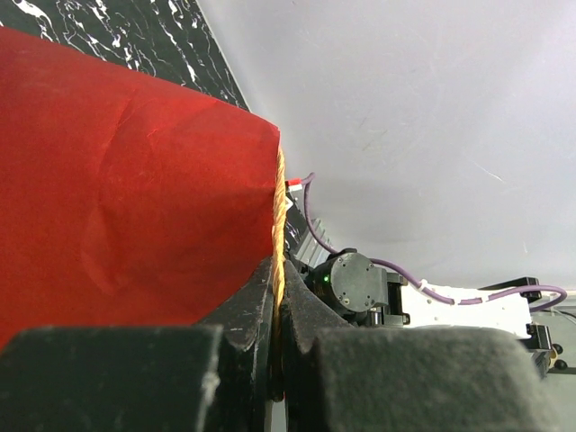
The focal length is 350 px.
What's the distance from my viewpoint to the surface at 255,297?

Around 0.097 metres

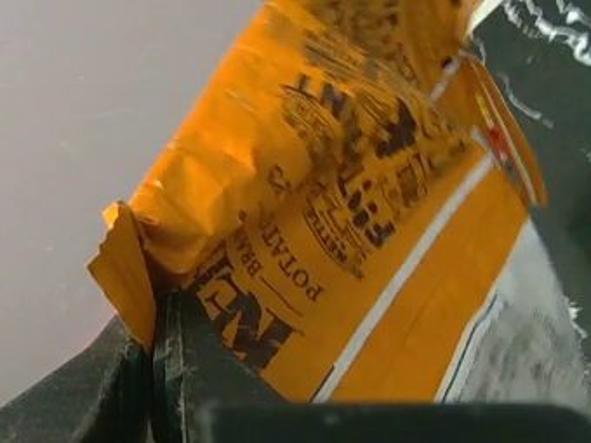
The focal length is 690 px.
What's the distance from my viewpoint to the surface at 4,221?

Around 0.457 metres

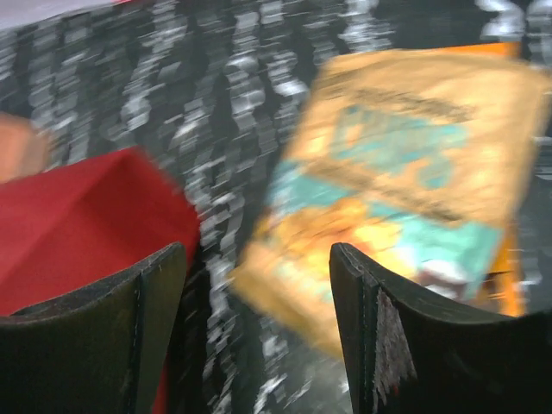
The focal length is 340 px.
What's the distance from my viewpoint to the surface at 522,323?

Around 0.043 metres

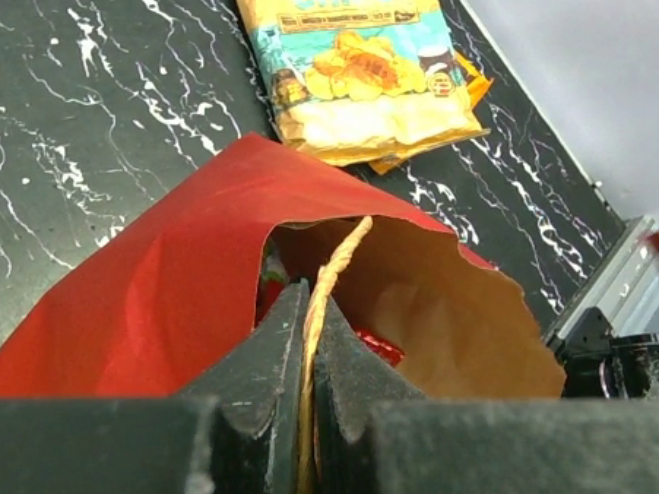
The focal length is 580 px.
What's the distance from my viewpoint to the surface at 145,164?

Around 0.470 metres

